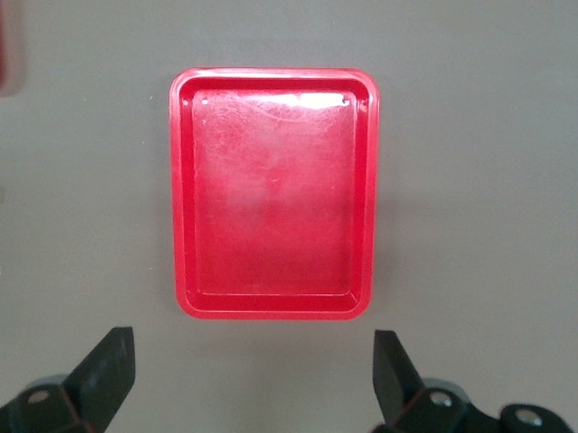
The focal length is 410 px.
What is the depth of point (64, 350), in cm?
59.3
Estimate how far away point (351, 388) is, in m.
0.601
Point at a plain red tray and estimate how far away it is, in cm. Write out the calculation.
Position in the image: (274, 199)
Edge pixels: (274, 69), (274, 318)
Span in the image = 318 − 69 = 249 px
Physical span ≈ 32.8 cm
Depth = focal length × physical span ÷ span in the image = 410 × 32.8 ÷ 249 = 54.0 cm
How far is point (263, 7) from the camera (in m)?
0.521
